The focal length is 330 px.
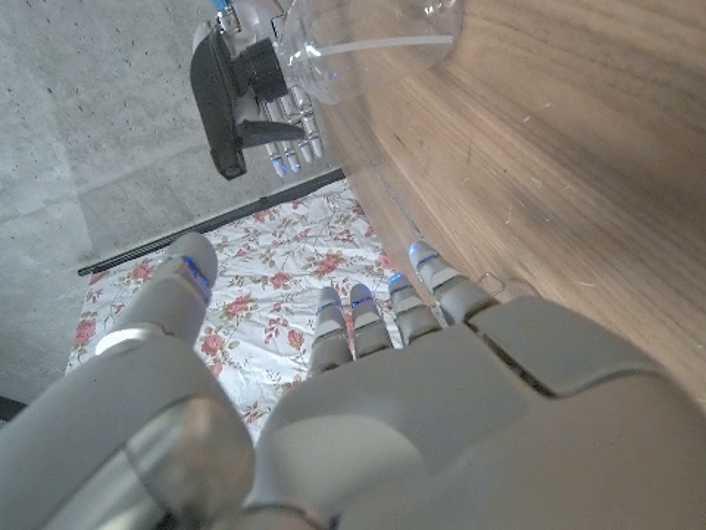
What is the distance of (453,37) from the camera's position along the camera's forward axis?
233mm

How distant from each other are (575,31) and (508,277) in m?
0.17

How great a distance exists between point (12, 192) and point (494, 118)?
119.0 centimetres

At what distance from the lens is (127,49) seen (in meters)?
0.78

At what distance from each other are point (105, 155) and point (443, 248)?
3.117 ft

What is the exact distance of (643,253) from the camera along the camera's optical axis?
149 millimetres

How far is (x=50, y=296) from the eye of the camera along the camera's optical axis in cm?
112.0

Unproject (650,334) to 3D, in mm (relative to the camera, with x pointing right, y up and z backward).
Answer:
(149, -32, -159)

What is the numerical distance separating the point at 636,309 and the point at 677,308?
21 mm

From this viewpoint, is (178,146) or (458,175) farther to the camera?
(178,146)

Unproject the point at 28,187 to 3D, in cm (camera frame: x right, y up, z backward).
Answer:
(-84.7, 18.4, -89.8)

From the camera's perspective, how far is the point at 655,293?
14.9 cm

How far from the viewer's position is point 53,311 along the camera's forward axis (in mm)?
1161

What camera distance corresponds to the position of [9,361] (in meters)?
1.24

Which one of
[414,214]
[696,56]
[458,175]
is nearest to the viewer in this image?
[696,56]

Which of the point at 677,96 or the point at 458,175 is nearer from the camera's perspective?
the point at 677,96

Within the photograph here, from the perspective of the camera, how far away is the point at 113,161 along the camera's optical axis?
0.92m
